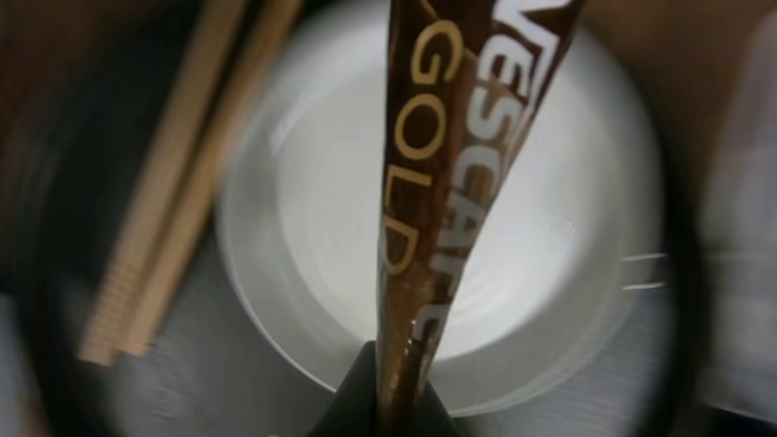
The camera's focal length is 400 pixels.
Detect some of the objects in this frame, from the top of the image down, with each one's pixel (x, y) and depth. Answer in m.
- wooden chopsticks: [171, 203]; 0.194 m
- white bowl: [550, 267]; 0.174 m
- black round tray: [210, 372]; 0.211 m

